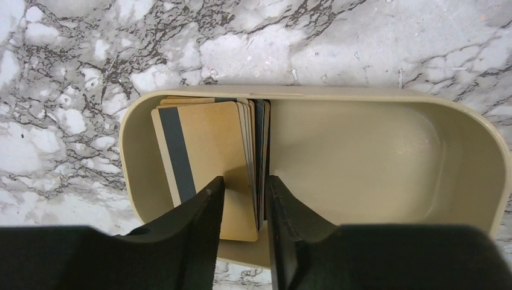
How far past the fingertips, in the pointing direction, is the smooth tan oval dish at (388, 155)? roughly 0.5 inches
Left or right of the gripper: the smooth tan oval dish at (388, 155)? right
